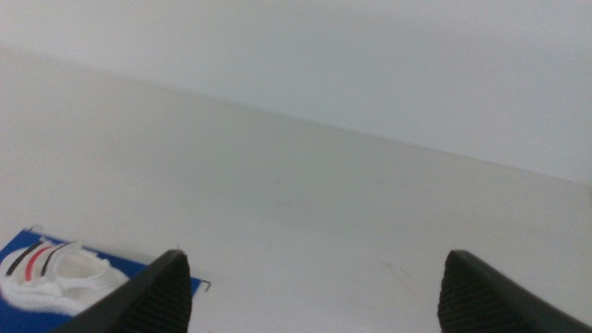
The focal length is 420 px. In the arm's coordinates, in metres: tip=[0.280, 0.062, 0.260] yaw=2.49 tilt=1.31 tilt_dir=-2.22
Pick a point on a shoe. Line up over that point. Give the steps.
Shoe: pixel (51, 276)
Spot straight below the gripper: below the image
Gap right in the image: about -0.210 m
Gap up in the image: about 0.155 m
Image right, in the arm's axes = (cos(yaw), sin(yaw)) = (cos(2.49), sin(2.49)) = (-0.795, 0.606)
Image up, in the arm's axes = (-sin(yaw), cos(yaw)) = (-0.606, -0.795)
Move = gap right * image right + gap up * image up = -0.210 * (-0.795, 0.606) + 0.155 * (-0.606, -0.795) = (0.073, -0.250) m
New position = tip + move = (0.280, 0.062) + (0.073, -0.250) = (0.353, -0.188) m
Length of the move = sqrt(0.073^2 + (-0.250)^2) = 0.260 m
Lined up already (within 0.02 m)? 0.260 >= 0.02, so no
